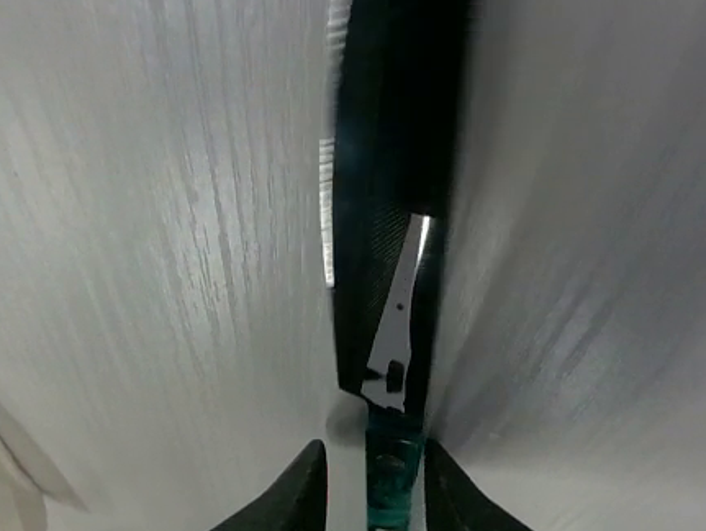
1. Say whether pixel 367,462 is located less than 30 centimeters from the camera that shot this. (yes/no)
yes
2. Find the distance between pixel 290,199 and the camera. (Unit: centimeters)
approximately 9.7 centimeters
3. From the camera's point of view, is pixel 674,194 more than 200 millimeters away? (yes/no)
no
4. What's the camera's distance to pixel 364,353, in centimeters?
approximately 11.8 centimeters
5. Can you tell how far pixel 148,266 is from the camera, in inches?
approximately 4.7 inches
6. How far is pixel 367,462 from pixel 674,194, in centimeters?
approximately 8.5 centimeters
